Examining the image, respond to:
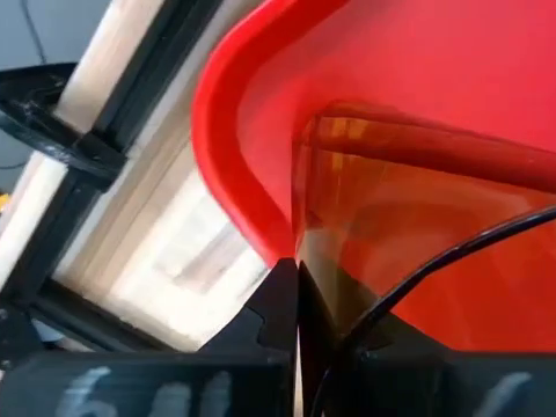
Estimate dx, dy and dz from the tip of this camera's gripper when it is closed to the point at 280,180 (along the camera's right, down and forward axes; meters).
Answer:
(-0.006, -0.036, 0.107)

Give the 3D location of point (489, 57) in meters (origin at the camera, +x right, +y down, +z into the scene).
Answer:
(0.109, -0.078, 0.195)

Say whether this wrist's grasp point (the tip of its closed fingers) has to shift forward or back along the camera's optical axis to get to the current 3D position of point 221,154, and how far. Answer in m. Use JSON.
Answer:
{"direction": "forward", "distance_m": 0.089}

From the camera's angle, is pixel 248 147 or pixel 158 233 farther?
pixel 158 233

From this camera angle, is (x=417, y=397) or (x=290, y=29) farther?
(x=290, y=29)

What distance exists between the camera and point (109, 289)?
25.3 centimetres

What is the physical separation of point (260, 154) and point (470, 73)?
0.119m

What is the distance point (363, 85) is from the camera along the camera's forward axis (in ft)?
0.651

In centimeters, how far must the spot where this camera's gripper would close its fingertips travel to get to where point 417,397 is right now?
6.8

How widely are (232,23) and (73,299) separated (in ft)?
0.665

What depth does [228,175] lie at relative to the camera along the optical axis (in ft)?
0.660

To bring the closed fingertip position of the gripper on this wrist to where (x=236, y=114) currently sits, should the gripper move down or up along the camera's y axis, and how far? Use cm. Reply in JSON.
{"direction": "up", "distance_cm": 7.1}

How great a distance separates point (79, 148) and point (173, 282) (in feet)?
0.354

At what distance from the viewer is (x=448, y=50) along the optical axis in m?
0.194

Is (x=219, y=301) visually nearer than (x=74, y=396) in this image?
No

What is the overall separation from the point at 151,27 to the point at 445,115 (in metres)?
0.157

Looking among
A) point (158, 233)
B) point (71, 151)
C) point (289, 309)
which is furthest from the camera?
point (158, 233)

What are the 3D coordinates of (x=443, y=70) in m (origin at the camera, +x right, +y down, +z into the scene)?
(0.086, -0.072, 0.197)

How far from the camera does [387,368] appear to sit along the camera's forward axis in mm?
51

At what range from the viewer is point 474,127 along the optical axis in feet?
0.679

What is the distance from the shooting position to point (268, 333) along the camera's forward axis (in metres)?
0.063

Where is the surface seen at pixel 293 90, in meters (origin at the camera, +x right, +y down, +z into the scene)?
(0.008, -0.062, 0.199)

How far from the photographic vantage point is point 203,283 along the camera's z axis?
25.1 cm

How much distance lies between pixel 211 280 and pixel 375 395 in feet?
0.675

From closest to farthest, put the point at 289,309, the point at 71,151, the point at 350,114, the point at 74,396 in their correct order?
1. the point at 74,396
2. the point at 289,309
3. the point at 71,151
4. the point at 350,114

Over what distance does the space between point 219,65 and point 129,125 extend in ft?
0.189

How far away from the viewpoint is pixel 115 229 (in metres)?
0.236
